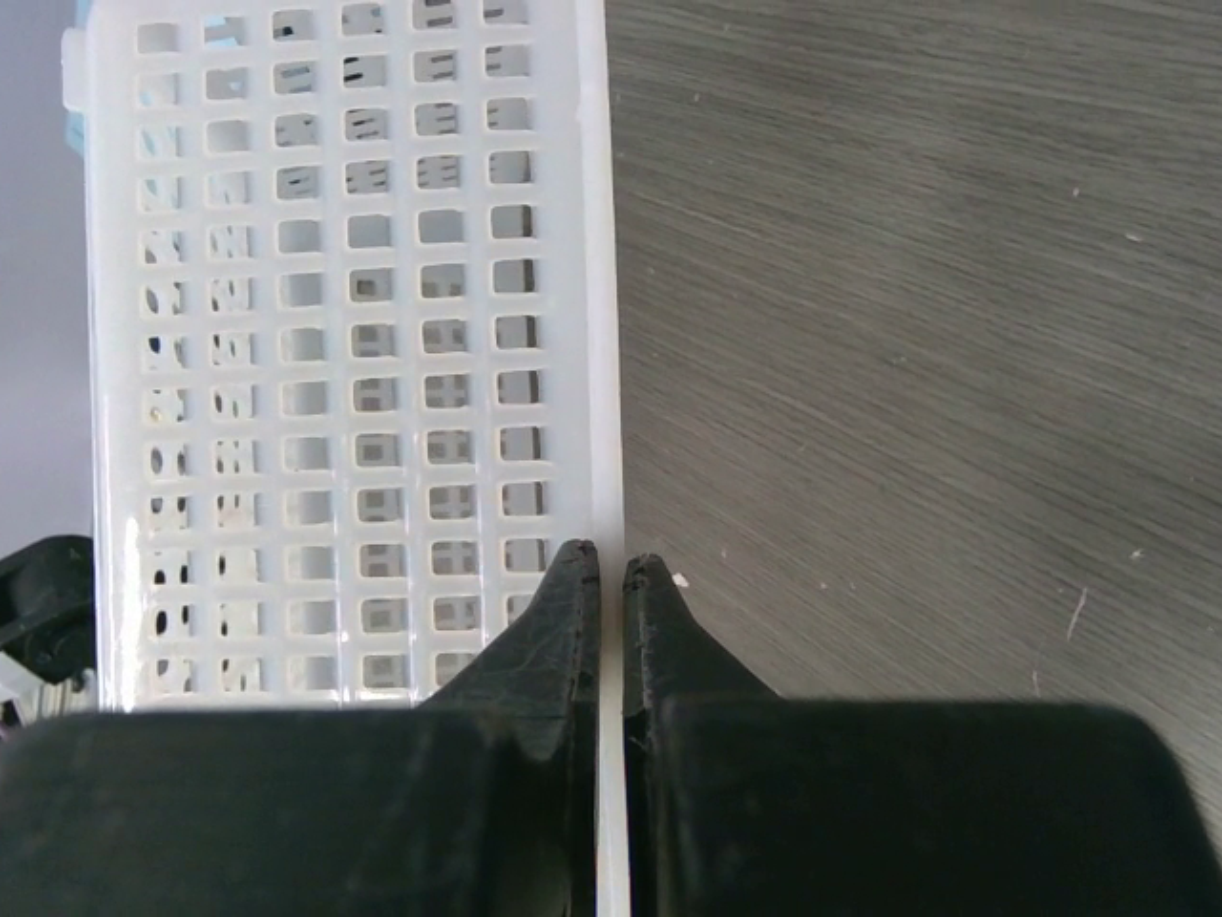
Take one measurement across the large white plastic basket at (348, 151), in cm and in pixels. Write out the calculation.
Physical size ~ 10.1 cm
Edge pixels: (95, 357), (614, 340)
Apparent size = sqrt((614 - 95)**2 + (357 - 340)**2) = 519 px
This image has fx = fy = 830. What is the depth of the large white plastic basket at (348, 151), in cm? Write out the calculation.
Distance from the camera = focal length * physical size / apparent size = 830 * 10.1 / 519 = 16.2 cm
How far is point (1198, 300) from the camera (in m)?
0.224
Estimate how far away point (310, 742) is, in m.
0.034
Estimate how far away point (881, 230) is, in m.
0.283
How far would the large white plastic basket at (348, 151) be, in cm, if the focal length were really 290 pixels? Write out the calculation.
Distance from the camera = focal length * physical size / apparent size = 290 * 10.1 / 519 = 5.6 cm
